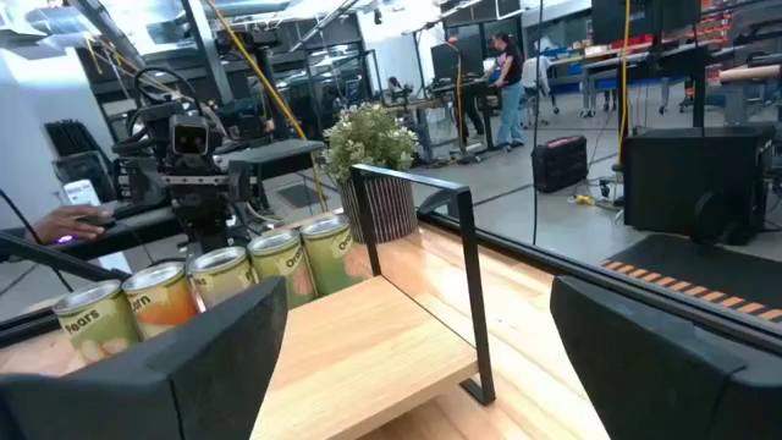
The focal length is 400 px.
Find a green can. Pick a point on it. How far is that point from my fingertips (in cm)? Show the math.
Where the fingertips would meet: pixel (425, 290), depth ≈ 10.9 cm
Green can: pixel (332, 252), depth ≈ 50.3 cm
Ahead = object depth - fingertip depth = 50.3 - 10.9 = 39.4 cm
Right of the fingertips ≈ -7.9 cm
Down from the fingertips ≈ 1.9 cm
Straight-line distance = √(ahead² + right² + down²) = √(39.4² + (-7.9)² + 1.9²) = 40.2 cm
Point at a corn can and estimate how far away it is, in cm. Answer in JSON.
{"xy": [221, 270], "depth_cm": 43.1}
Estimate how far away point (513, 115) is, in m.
4.186
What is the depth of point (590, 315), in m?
0.089
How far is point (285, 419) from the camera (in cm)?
28.8
